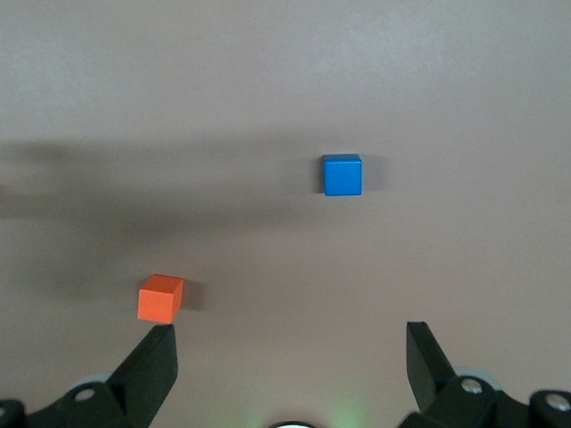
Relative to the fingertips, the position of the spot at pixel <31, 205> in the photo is higher.
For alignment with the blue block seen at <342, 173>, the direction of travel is right.
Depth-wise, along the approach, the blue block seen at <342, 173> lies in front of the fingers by 0.36 metres.
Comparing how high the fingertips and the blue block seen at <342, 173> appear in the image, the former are lower.
